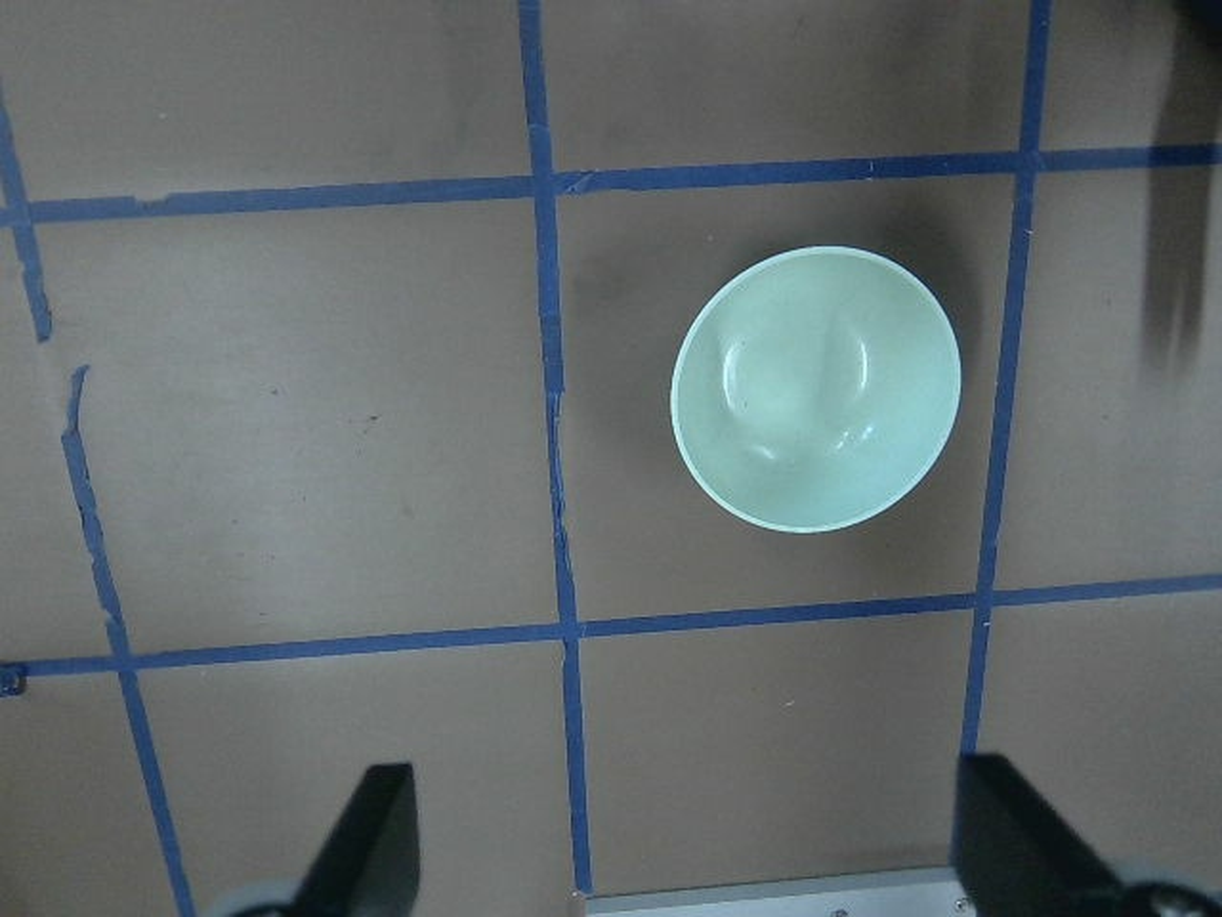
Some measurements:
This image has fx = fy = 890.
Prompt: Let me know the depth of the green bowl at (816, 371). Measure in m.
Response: 0.458

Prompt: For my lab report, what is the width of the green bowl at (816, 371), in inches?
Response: 5.4

